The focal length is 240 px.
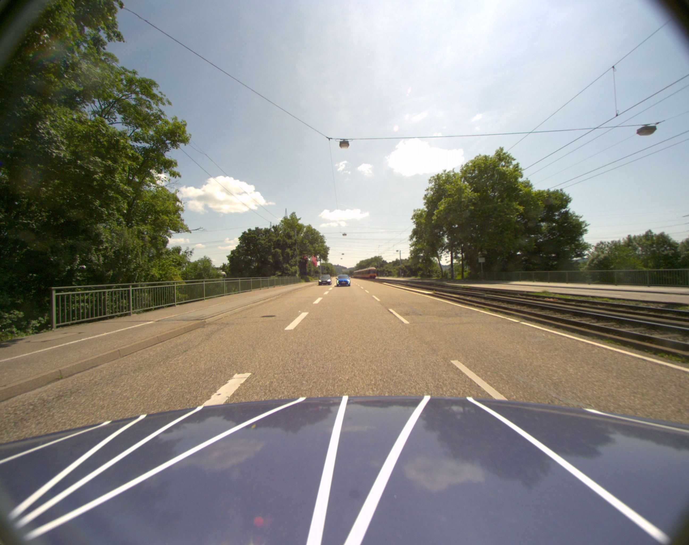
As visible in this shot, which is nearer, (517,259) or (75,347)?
(75,347)

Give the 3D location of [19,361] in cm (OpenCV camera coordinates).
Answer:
(-650, 171, 482)

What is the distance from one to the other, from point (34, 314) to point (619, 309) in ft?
72.3

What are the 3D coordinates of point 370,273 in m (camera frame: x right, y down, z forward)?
(8.02, -0.40, 76.95)

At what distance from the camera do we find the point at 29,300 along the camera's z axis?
27.5 ft

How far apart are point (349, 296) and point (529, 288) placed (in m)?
17.7

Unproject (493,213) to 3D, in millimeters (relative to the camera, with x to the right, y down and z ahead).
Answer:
(21903, -9163, 35875)

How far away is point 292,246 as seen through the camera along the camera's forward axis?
48.6 metres

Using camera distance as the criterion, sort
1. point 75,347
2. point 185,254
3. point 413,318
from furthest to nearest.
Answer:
point 185,254, point 413,318, point 75,347

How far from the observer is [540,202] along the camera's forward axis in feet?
115

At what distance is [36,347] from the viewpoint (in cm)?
574

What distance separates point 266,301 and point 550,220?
154 feet

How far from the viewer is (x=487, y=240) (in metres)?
33.3

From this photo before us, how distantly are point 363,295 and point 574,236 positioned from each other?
42.8 metres

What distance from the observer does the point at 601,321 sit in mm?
7877

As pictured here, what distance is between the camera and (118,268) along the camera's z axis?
911 cm

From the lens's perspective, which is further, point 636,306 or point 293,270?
point 293,270

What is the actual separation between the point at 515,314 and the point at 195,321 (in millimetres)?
12414

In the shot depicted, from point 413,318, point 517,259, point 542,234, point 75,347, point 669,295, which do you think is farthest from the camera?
point 517,259

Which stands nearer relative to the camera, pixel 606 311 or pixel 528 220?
pixel 606 311

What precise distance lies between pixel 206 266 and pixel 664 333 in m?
21.5

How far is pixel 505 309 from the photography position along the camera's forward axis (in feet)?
36.8

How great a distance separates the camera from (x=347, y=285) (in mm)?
29641
